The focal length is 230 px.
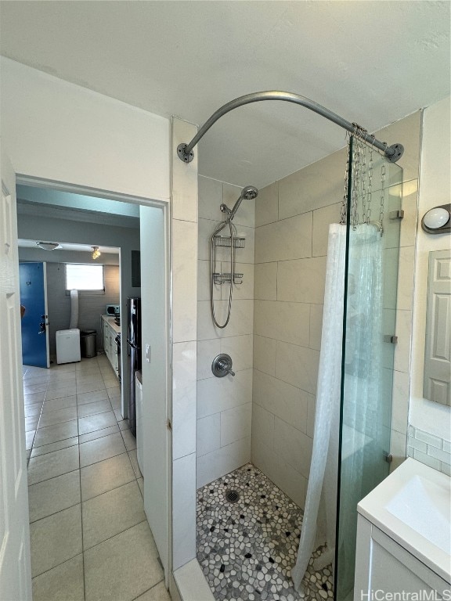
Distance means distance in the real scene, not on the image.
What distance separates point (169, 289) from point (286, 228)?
1.06 meters

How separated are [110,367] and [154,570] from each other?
3.99 m

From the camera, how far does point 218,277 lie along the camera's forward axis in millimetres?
1851

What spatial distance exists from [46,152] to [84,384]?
13.3ft

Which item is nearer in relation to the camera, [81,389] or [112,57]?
[112,57]

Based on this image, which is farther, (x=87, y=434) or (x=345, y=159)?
(x=87, y=434)

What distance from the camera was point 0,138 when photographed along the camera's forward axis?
69 cm

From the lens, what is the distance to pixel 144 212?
5.18 ft

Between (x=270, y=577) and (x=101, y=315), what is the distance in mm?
5861

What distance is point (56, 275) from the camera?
5.40m

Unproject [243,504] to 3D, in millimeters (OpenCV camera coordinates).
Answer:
(137, 1581, 1779)

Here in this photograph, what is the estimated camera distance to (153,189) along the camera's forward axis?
114 centimetres

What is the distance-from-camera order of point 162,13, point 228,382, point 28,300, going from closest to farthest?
point 162,13 < point 228,382 < point 28,300

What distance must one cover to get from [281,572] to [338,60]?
2.54m

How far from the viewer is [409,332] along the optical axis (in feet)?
3.73

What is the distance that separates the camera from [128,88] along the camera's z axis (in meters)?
0.99

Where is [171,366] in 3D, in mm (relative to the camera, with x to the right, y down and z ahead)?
(-292, 356, 1233)

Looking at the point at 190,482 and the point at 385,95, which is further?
the point at 190,482

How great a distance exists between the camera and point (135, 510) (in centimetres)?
176

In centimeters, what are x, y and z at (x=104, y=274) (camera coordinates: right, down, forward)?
(-314, -68, 596)

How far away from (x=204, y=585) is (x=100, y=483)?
4.06 feet

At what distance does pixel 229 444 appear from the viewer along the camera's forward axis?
80.6 inches

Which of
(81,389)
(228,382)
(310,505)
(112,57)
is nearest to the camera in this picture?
(112,57)
